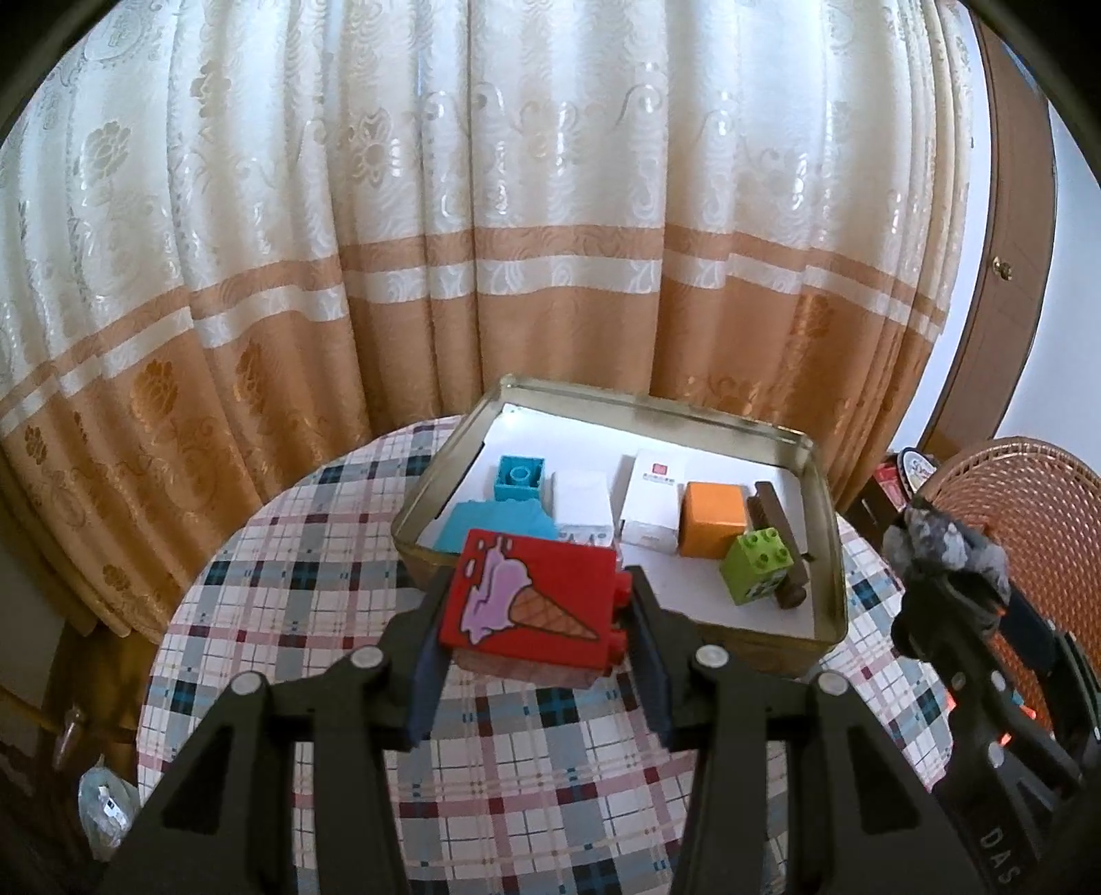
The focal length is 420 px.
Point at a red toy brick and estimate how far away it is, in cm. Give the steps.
Position in the image: (533, 604)
Edge pixels: (447, 597), (612, 621)
Size in the image = √((612 − 447)² + (621 − 597)²) = 167 px
Real size ≈ 3.8 cm
Depth = focal length × real size ÷ size in the image = 420 × 3.8 ÷ 167 = 9.6 cm
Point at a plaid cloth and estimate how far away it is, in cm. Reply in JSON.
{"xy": [533, 790], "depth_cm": 17.4}
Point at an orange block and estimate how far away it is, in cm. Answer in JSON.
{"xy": [713, 514], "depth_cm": 26.0}
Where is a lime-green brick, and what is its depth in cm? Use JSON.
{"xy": [758, 560], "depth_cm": 22.8}
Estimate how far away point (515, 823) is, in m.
0.159
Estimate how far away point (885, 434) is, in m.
0.588
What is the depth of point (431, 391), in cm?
45.3
